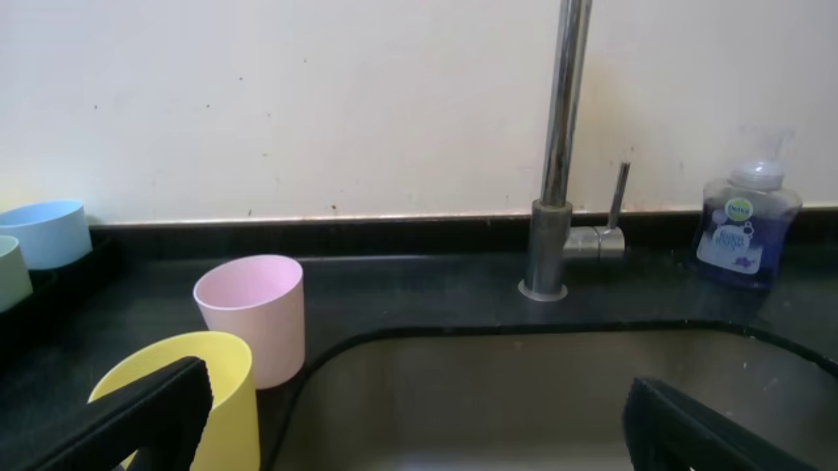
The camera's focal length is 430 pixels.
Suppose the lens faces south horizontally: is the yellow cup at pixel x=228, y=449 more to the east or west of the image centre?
east
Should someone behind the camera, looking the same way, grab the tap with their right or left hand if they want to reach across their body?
left
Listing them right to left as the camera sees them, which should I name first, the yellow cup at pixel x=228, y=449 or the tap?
the tap
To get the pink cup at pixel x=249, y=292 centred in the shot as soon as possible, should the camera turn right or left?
left
